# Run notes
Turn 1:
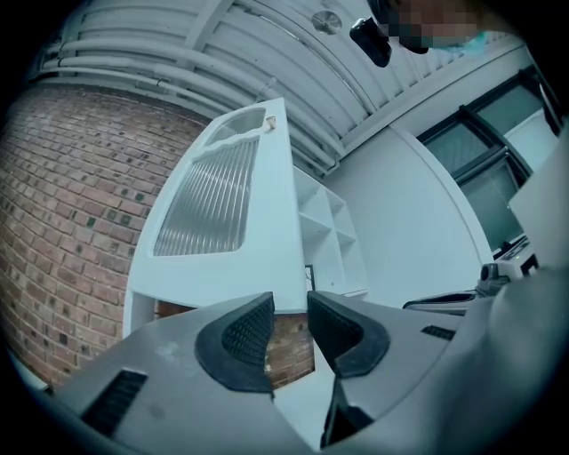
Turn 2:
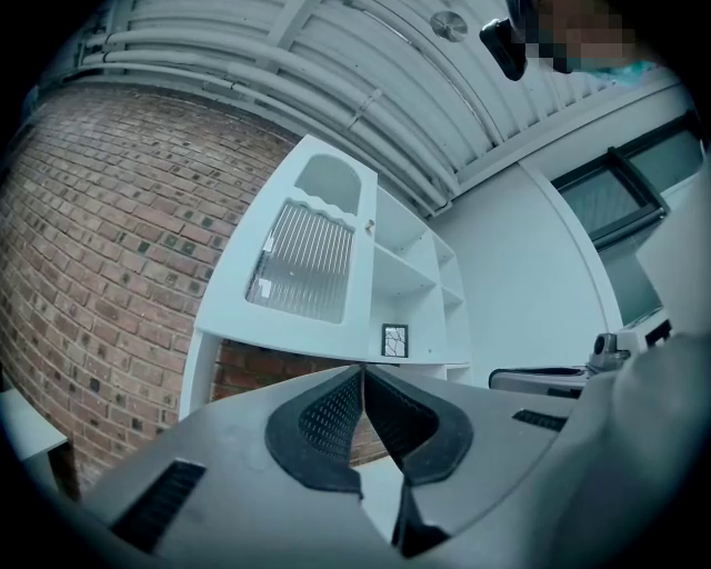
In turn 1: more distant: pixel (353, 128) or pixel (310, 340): pixel (353, 128)
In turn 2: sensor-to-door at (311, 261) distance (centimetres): 31.7
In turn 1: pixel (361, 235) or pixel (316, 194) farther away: pixel (361, 235)
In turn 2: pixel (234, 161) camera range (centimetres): 57.3
